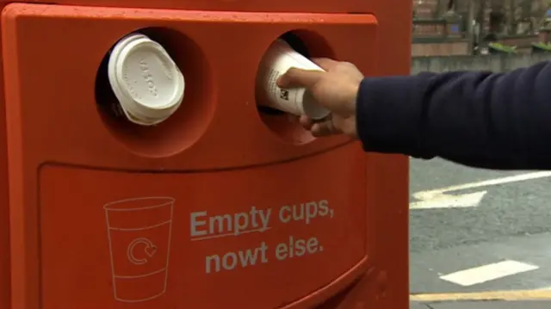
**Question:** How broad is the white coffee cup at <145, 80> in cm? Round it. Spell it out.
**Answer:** nine centimetres

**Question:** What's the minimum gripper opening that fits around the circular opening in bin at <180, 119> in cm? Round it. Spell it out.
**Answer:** thirteen centimetres

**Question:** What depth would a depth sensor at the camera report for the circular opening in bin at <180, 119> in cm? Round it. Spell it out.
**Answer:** one hundred thirty centimetres

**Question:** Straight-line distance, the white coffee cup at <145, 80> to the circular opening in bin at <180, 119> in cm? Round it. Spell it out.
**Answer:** ten centimetres

